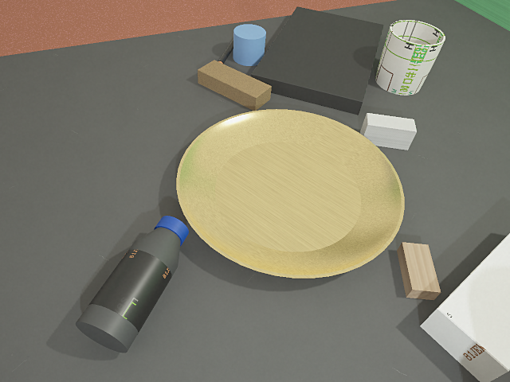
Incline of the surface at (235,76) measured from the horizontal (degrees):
0
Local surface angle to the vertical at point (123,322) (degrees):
47
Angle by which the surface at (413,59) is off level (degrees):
88
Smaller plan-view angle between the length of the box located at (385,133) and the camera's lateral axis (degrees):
8
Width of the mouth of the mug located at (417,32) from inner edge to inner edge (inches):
2.9
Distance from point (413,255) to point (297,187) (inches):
5.6
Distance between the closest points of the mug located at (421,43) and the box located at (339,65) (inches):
0.3
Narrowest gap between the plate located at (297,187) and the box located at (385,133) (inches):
0.6
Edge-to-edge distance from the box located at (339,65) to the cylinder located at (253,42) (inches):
0.3
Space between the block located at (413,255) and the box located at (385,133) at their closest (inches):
6.3
